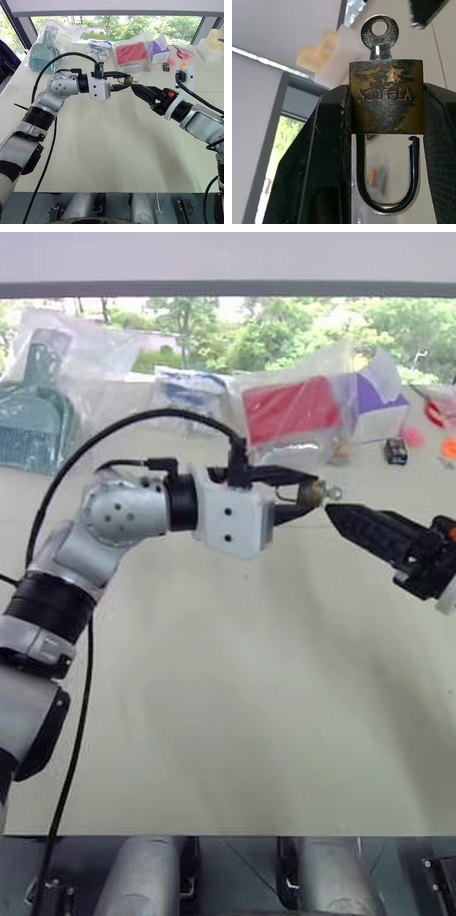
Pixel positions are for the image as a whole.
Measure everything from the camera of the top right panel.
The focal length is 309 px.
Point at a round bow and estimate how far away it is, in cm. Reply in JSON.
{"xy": [379, 34], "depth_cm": 11.1}
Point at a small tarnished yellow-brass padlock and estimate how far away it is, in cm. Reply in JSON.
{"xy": [386, 96], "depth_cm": 9.4}
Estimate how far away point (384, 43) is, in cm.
10.9
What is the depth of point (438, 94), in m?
0.085
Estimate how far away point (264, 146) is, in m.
0.795
